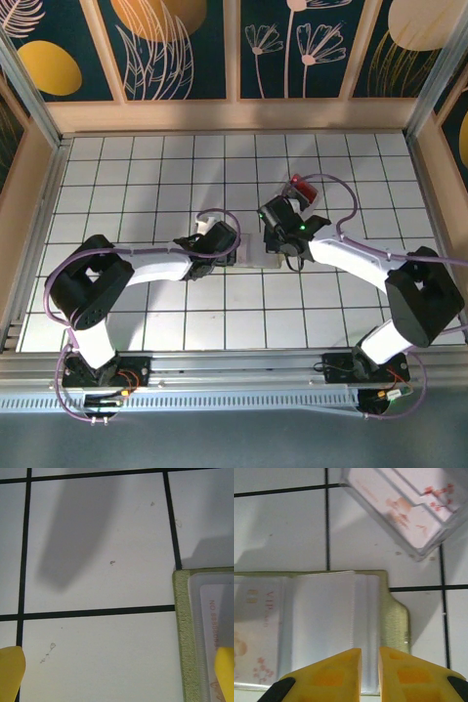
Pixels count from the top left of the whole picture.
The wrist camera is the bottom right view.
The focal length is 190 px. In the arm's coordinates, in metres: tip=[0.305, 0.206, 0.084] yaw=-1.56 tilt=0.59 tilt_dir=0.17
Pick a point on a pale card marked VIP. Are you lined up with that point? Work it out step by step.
Pale card marked VIP: pixel (263, 619)
Spot straight below the gripper: (378, 637)
Error right in the image ≈ -0.105 m
Error up in the image ≈ 0.017 m
Image right, in the arm's axes = (cos(yaw), sin(yaw)) = (cos(-1.56), sin(-1.56)) = (0.011, -1.000)
Image up, in the arm's axes = (-sin(yaw), cos(yaw)) = (1.000, 0.011)
Move = error right × image right + error up × image up = -0.105 × (0.011, -1.000) + 0.017 × (1.000, 0.011) = (0.016, 0.105) m
Target = tip + move = (0.305, 0.206) + (0.016, 0.105) = (0.321, 0.311) m
Distance to move = √(0.016² + 0.105²) = 0.106 m
Lined up (within 0.02 m)? 0.106 ≥ 0.02, so no
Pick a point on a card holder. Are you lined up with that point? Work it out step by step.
Card holder: pixel (397, 624)
Spot straight below the gripper: (378, 637)
Error right in the image ≈ 0.016 m
Error up in the image ≈ 0.011 m
Image right, in the arm's axes = (cos(yaw), sin(yaw)) = (cos(-1.56), sin(-1.56)) = (0.011, -1.000)
Image up, in the arm's axes = (-sin(yaw), cos(yaw)) = (1.000, 0.011)
Move = error right × image right + error up × image up = 0.016 × (0.011, -1.000) + 0.011 × (1.000, 0.011) = (0.011, -0.016) m
Target = tip + move = (0.305, 0.206) + (0.011, -0.016) = (0.316, 0.190) m
Distance to move = √(0.011² + (-0.016)²) = 0.019 m
Lined up (within 0.02 m)? 0.019 < 0.02, so yes
